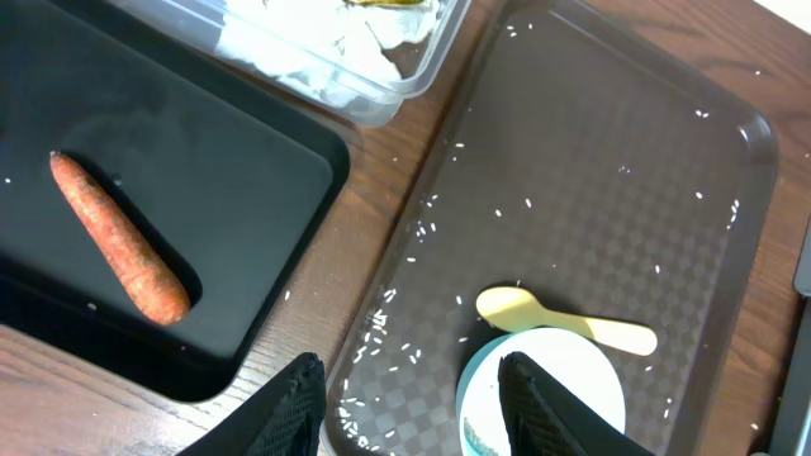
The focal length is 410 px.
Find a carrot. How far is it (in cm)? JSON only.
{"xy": [153, 286], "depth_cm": 24.8}
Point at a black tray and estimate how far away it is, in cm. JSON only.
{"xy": [221, 169], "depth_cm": 28.5}
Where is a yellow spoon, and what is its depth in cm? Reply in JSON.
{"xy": [508, 305], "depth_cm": 31.9}
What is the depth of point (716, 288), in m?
0.363
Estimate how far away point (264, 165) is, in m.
0.292
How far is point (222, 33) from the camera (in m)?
0.239
